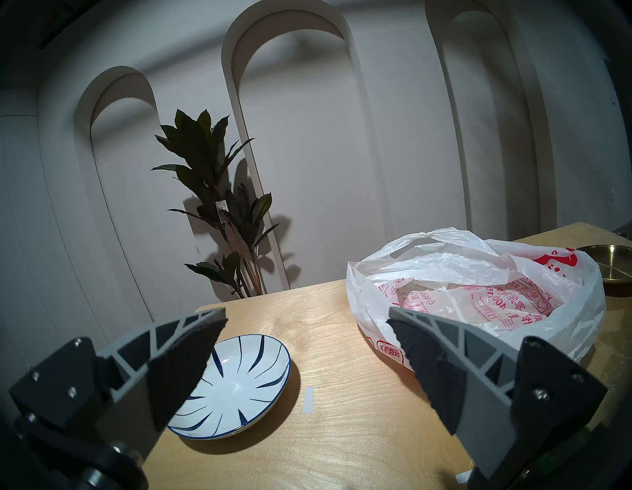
The estimated depth of the white striped plate at [238, 379] from the camera is 15 in.
The real-world distance between point [425, 78] and the white plastic bag at [478, 273] is approximately 55 in.
The white plastic bag at [478, 273] appears at a camera distance of 17 in.
The photo places point [306, 404] at a depth of 12 in.
Along the camera's viewing axis, point [429, 429] is 9 in out.
The distance from the camera to point [401, 89] is 52 in.
Given point [425, 78] and point [261, 331], the farther one from the lens is point [425, 78].
For point [430, 278] versus point [111, 265], the deeper object is point [111, 265].
